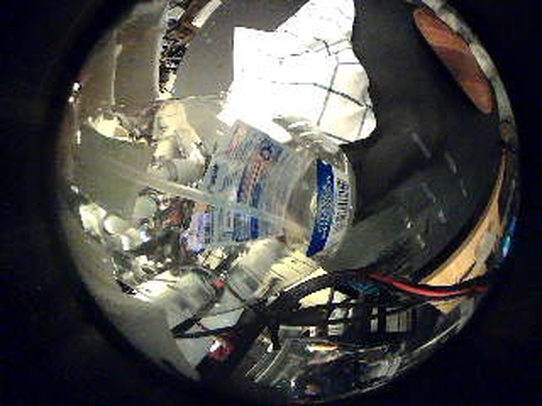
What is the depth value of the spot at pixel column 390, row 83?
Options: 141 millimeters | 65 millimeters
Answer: 141 millimeters
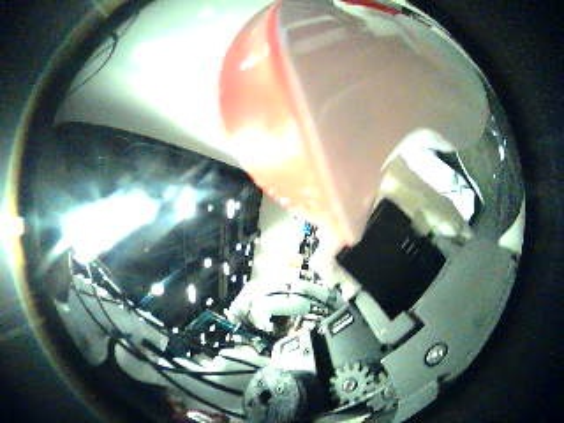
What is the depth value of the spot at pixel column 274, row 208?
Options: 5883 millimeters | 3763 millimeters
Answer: 5883 millimeters
